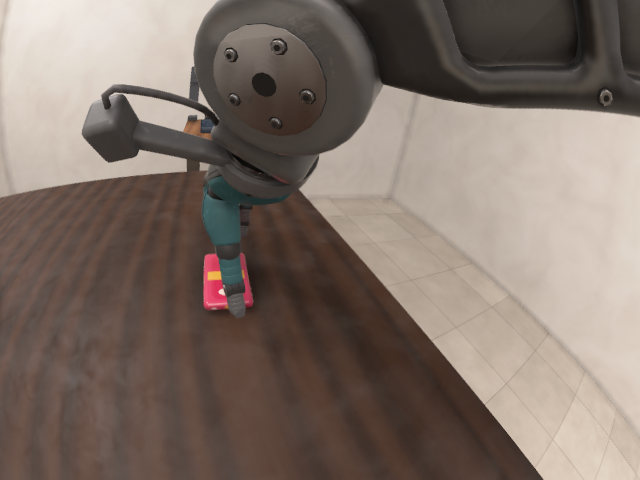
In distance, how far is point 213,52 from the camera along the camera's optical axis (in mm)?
68

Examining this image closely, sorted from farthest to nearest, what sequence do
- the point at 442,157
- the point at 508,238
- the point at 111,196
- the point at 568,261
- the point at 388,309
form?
the point at 442,157
the point at 508,238
the point at 568,261
the point at 111,196
the point at 388,309

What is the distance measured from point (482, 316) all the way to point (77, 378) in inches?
72.07

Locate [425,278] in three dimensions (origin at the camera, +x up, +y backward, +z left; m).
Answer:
(-0.263, -1.681, -0.721)

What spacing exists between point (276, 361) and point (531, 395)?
4.982 ft

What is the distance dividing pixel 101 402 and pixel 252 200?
219 mm

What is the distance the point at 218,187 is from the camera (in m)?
0.16

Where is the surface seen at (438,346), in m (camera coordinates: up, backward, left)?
(-0.549, -1.179, -0.610)

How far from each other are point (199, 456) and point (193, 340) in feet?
0.38

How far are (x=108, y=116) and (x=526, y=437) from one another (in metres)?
1.54

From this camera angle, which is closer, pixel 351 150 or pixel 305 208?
pixel 305 208

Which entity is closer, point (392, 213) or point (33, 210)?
point (33, 210)

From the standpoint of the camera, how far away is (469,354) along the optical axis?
114.2 centimetres

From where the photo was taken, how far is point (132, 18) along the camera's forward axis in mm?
1004

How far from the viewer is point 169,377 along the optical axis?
18.2 cm

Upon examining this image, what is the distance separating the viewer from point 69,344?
165mm

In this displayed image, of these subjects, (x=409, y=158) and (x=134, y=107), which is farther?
(x=409, y=158)

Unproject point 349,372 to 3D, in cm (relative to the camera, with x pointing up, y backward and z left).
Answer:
(-12.6, -22.6, -2.8)

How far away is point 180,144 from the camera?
4.01 inches

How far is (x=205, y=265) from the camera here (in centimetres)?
30.4

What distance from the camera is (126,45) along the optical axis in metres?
1.10

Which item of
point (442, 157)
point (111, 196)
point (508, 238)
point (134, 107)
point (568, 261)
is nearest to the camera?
point (111, 196)

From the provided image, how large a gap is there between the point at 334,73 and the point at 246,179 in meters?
0.08
